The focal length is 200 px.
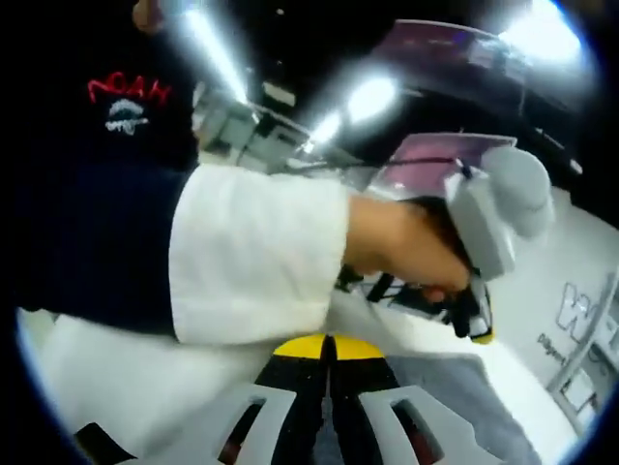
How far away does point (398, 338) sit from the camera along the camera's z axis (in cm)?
23.7

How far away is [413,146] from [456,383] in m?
0.531

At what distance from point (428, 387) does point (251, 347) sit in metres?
0.191

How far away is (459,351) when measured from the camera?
0.286 metres

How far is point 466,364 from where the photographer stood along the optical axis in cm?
24.3

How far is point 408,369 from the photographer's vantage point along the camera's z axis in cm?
17.7

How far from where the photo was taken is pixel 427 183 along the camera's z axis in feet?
1.165

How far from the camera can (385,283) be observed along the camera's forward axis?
1.538 feet

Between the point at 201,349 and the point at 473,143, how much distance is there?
18.91 inches

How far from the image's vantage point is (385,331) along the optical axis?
0.238m

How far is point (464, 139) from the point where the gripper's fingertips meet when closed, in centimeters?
42.4

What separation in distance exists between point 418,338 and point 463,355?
0.489ft

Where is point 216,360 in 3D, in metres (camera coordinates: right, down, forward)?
(-0.062, 0.072, 0.093)

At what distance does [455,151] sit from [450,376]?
0.399 metres

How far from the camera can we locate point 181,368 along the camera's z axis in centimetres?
7.3

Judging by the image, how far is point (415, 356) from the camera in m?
0.211

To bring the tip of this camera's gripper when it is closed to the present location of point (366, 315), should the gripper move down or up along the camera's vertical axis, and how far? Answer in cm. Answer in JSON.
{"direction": "down", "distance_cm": 4.7}

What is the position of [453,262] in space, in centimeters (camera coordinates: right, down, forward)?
(9.5, 1.7, 12.5)

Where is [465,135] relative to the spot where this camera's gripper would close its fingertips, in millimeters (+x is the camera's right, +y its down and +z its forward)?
(290, -273, 180)

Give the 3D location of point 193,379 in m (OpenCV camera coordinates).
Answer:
(-0.068, 0.074, 0.073)

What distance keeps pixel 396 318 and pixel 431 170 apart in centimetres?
29.5
